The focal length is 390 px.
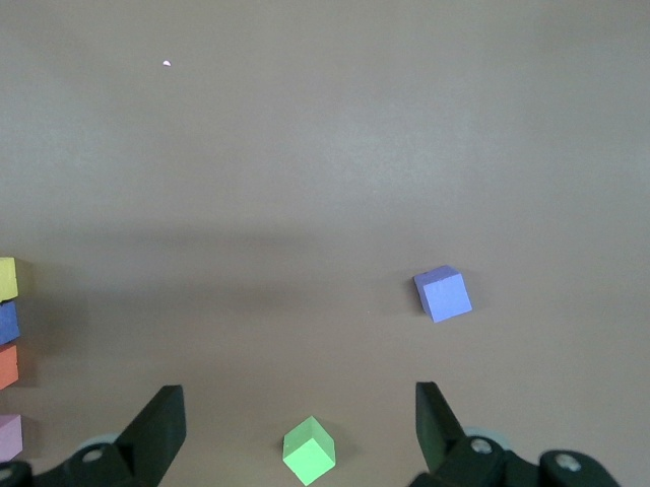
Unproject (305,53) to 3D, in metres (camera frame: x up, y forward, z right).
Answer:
(0.279, 0.569, -0.032)

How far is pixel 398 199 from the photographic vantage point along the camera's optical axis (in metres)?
0.602

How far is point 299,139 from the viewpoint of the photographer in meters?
0.587

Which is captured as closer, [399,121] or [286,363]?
[399,121]

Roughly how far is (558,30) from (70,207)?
77.4 centimetres

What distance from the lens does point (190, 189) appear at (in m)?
0.595

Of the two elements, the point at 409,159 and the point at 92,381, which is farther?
the point at 92,381

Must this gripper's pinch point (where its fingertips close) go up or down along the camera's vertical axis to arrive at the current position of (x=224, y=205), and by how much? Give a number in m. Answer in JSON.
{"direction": "up", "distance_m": 0.120}

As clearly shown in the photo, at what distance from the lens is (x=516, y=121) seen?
58.7 centimetres

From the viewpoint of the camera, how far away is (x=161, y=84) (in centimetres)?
57.2

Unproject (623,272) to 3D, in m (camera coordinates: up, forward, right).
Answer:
(-0.044, 0.624, 0.474)

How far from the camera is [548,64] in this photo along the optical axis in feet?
1.889

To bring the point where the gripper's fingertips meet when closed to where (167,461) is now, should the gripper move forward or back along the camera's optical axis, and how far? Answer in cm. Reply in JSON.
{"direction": "back", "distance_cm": 3.3}

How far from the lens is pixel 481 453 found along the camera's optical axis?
100 millimetres

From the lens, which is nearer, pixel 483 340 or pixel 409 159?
pixel 409 159

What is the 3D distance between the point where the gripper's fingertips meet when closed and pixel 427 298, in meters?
0.432

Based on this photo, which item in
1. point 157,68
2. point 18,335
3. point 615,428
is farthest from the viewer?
point 615,428

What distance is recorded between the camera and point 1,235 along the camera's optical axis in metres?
0.601

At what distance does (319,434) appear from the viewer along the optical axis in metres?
0.632

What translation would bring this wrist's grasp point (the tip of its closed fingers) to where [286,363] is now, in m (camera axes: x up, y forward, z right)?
(-0.134, 0.476, -0.055)

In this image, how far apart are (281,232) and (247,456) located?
1.271 feet

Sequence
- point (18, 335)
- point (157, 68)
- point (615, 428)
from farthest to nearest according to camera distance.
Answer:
point (615, 428) > point (18, 335) > point (157, 68)

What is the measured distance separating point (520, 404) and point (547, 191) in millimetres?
356

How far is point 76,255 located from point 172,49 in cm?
34.5

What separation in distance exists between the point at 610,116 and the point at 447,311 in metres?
0.387

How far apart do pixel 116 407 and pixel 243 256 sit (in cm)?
33.6

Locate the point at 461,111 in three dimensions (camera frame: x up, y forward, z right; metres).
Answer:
(0.200, 0.584, 0.200)
